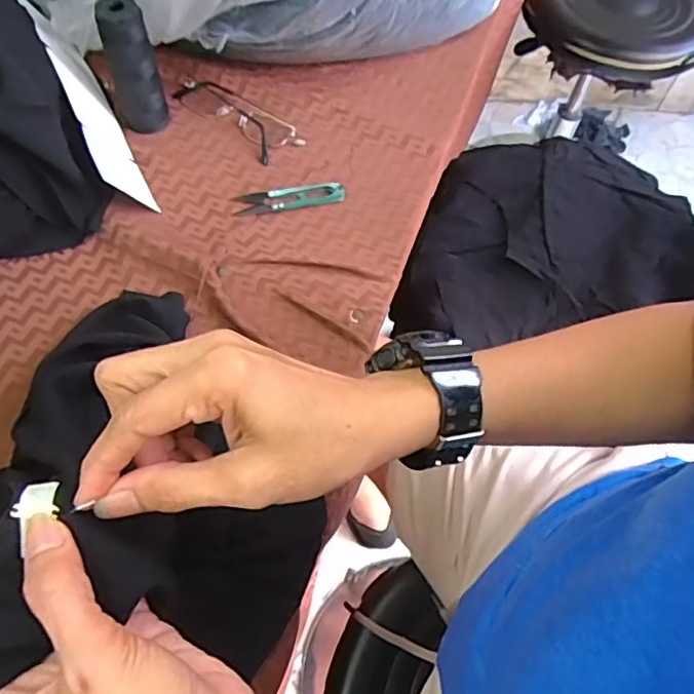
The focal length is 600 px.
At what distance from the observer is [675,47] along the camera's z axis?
90.7 centimetres

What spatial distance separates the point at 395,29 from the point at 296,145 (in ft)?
0.499

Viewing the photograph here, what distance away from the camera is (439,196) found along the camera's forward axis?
29.24 inches

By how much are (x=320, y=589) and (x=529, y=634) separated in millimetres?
717

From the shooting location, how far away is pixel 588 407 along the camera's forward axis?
1.011 ft

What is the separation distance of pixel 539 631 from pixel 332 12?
0.501 metres

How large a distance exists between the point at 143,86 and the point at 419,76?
28.2 centimetres

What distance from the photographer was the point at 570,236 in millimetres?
696

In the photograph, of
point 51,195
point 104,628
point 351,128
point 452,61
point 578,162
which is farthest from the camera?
point 578,162

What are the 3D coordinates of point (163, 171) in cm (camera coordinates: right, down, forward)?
(-16.8, -16.1, 54.7)

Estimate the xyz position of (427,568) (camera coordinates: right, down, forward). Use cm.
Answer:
(7.5, 20.5, 55.2)

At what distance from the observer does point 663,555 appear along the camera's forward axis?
250 millimetres

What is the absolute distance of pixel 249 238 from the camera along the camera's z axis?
20.57 inches

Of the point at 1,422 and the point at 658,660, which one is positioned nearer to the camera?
the point at 658,660

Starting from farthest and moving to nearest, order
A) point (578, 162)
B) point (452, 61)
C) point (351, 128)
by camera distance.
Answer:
1. point (578, 162)
2. point (452, 61)
3. point (351, 128)

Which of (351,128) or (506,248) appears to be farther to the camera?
(506,248)

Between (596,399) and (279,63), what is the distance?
1.598 feet

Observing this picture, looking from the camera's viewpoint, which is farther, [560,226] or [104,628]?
[560,226]

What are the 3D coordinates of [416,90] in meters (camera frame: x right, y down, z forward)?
(0.072, -0.266, 0.618)

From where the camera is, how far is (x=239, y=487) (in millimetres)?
244

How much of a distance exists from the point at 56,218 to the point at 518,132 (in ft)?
4.102

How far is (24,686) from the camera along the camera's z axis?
0.233 meters

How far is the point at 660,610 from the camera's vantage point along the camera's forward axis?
0.830 feet
